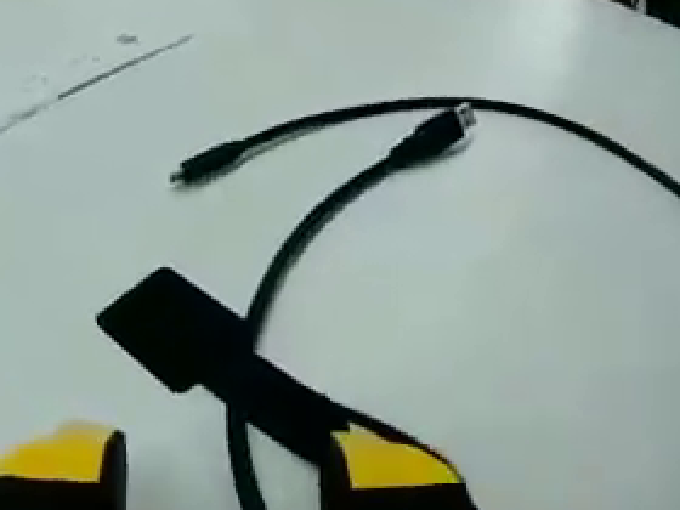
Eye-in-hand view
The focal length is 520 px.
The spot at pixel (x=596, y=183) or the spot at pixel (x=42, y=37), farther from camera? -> the spot at pixel (x=42, y=37)
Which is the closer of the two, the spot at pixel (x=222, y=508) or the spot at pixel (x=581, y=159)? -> the spot at pixel (x=222, y=508)
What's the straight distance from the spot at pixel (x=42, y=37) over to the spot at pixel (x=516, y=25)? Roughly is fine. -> 406 mm
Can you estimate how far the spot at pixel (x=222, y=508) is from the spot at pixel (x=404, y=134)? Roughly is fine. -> 198 mm
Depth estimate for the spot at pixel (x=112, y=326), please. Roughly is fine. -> 161 mm
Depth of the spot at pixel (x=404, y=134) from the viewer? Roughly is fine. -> 260 mm
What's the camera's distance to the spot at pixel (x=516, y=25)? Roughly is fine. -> 402 mm
